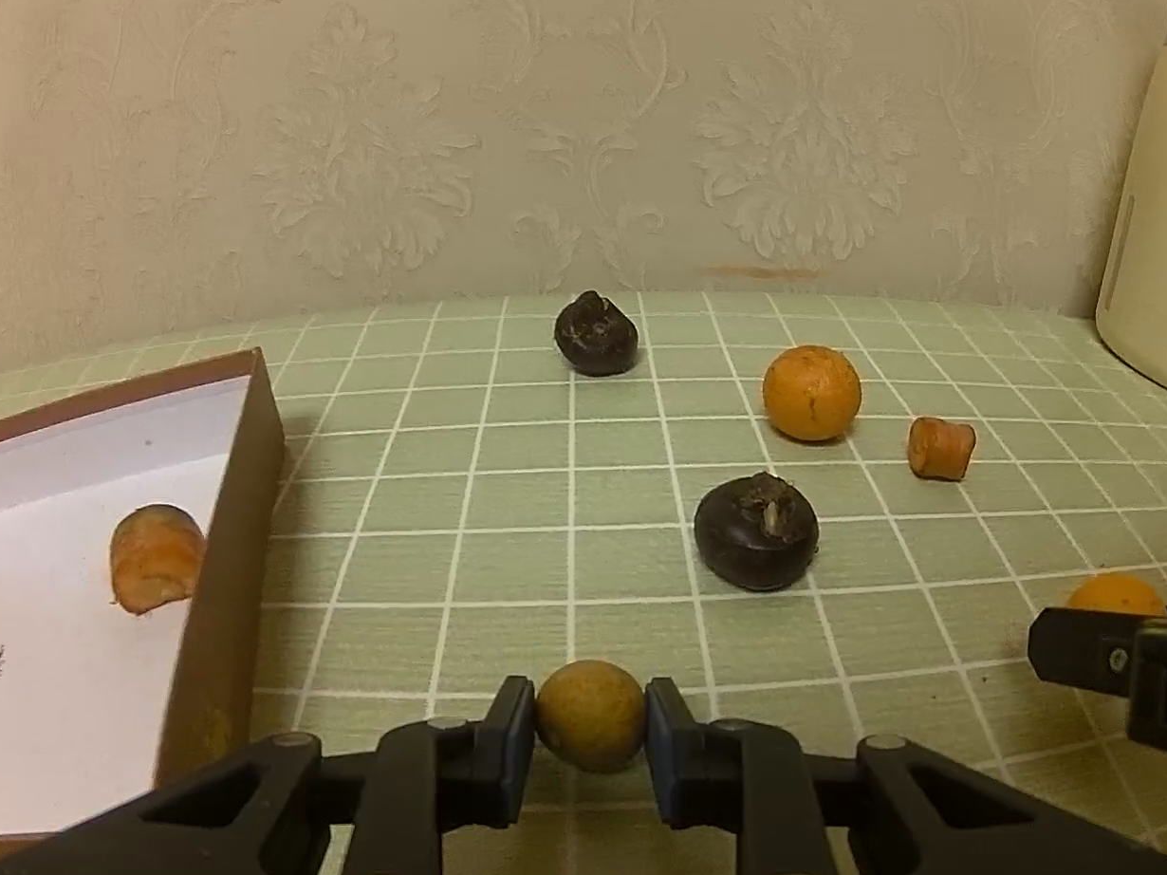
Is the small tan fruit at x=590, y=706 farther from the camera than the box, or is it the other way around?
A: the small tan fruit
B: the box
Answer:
B
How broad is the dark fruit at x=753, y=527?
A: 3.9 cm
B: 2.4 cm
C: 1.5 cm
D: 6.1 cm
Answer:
A
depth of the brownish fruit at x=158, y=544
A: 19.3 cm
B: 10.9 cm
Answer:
A
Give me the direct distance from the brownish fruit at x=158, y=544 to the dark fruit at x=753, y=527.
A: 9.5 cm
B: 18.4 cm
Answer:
B
